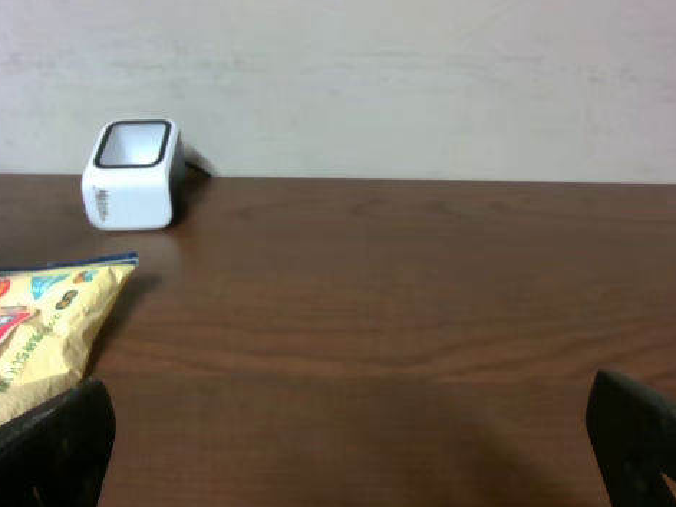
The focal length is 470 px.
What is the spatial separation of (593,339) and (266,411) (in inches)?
9.58

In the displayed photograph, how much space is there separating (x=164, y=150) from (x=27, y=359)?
0.25 m

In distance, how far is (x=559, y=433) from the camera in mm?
275

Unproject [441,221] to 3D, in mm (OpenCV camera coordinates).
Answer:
(111, -34, 500)

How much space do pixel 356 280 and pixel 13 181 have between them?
478mm

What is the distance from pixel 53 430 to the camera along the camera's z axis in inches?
2.98

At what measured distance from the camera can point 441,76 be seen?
0.52 m

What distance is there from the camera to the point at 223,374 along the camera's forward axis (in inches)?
12.47

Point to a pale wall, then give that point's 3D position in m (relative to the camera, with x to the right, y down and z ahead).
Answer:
[461,66], at (0.138, -0.209, 0.517)

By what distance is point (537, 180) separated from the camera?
587 millimetres

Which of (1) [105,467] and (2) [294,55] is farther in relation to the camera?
(2) [294,55]

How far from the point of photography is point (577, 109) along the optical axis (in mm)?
538

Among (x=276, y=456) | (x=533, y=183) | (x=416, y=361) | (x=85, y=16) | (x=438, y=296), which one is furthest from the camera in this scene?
(x=533, y=183)

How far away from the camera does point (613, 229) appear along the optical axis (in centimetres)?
48.8

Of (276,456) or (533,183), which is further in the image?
(533,183)

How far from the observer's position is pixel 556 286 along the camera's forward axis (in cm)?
40.0

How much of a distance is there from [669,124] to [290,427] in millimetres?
560

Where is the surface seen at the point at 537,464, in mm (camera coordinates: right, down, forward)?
(112, 118, 258)
